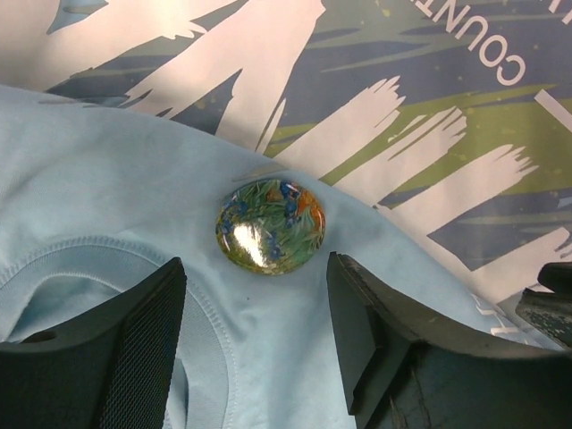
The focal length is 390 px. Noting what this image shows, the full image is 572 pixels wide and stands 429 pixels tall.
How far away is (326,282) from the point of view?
0.168 meters

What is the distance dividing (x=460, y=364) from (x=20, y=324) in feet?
0.584

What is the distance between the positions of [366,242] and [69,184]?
119mm

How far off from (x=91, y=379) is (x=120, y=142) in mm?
95

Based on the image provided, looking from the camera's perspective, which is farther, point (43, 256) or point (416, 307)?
point (43, 256)

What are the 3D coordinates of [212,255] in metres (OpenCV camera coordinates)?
(-0.033, 0.018, 0.169)

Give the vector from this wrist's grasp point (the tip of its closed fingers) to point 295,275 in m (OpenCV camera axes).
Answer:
(0.014, 0.008, 0.023)

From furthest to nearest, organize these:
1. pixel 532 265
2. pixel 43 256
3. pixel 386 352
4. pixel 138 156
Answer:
pixel 532 265
pixel 43 256
pixel 138 156
pixel 386 352

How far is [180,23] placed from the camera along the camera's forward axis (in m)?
0.154

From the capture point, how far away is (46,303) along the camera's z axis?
6.44 inches

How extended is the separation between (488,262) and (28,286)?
0.674 feet

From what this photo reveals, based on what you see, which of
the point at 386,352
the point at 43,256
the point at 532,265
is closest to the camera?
the point at 386,352

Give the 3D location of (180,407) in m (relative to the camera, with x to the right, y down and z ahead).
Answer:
(-0.053, 0.096, 0.188)

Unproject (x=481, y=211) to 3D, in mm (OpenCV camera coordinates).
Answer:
(87, -1, 178)

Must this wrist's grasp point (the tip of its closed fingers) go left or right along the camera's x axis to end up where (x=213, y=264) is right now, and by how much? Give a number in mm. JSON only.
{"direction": "left", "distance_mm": 23}

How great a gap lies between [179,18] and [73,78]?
5.3 cm

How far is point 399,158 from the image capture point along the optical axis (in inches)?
6.77

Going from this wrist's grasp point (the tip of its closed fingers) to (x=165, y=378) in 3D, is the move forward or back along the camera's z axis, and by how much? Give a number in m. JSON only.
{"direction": "back", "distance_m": 0.037}

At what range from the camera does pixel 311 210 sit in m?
0.152

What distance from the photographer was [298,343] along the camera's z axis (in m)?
0.186

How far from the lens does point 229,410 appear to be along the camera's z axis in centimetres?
19.7

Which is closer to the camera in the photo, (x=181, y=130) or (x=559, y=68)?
(x=181, y=130)

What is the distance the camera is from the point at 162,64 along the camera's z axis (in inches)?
6.22

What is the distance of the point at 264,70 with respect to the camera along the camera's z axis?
0.159 meters

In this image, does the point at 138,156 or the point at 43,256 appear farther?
the point at 43,256

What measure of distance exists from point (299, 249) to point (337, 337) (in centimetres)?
4.0

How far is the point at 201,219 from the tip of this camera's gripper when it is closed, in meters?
0.032
